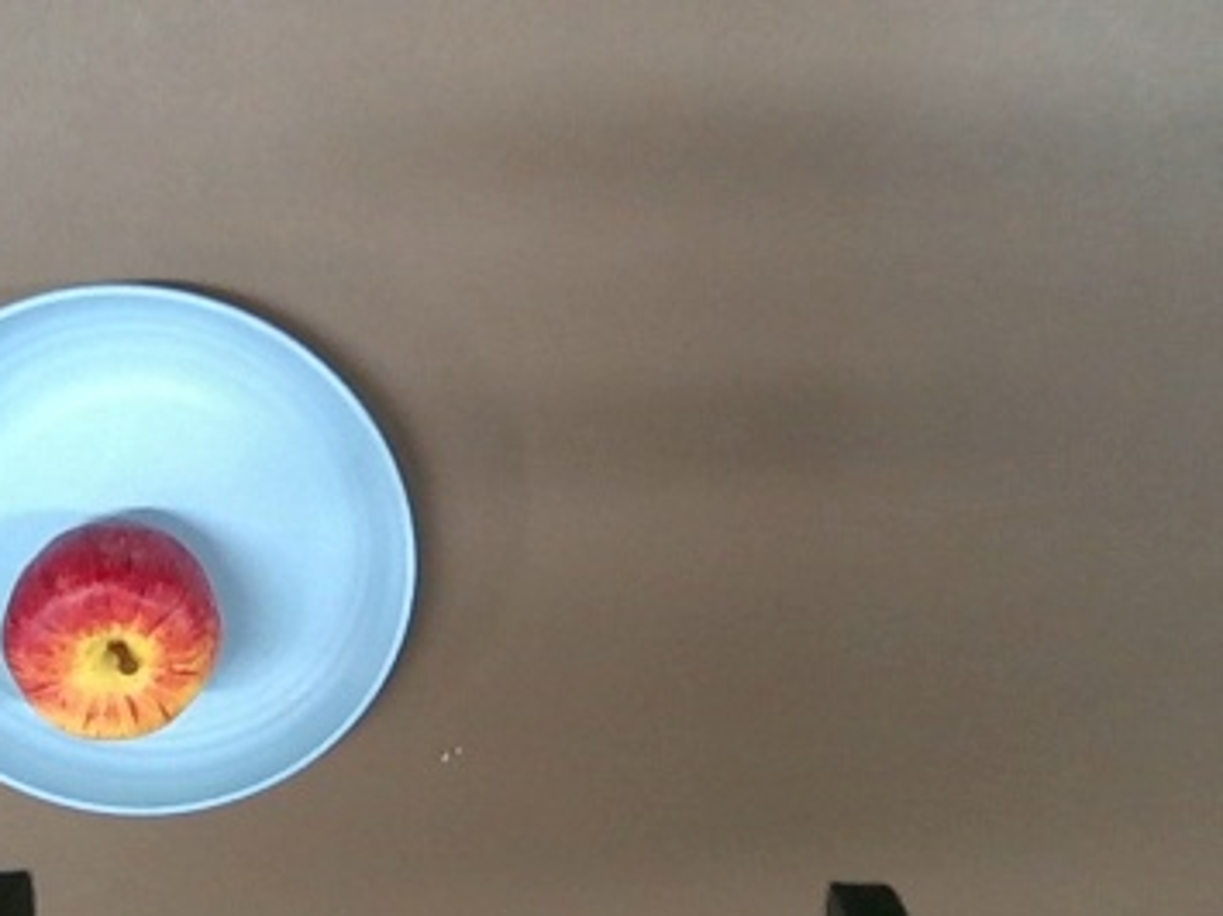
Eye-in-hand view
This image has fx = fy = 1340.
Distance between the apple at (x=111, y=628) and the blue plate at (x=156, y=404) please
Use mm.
86 millimetres
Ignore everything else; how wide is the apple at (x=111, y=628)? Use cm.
7.1 centimetres
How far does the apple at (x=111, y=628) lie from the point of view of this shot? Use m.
0.436 metres
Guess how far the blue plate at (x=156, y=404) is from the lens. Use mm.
478 millimetres
